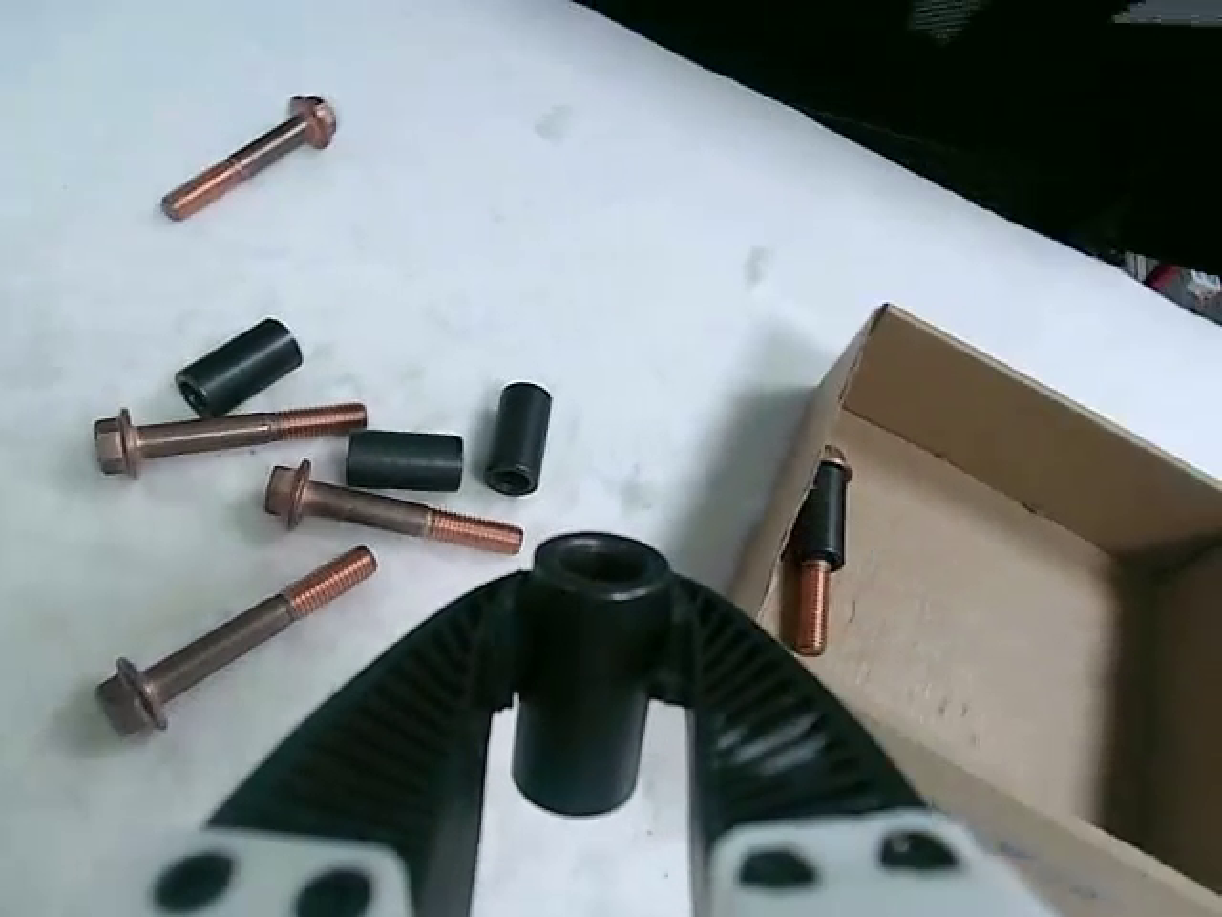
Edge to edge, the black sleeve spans 2 cm.
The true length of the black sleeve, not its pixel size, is 4 cm.
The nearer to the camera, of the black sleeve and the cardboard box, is the black sleeve.
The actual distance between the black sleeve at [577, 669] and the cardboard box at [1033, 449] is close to 24 cm.
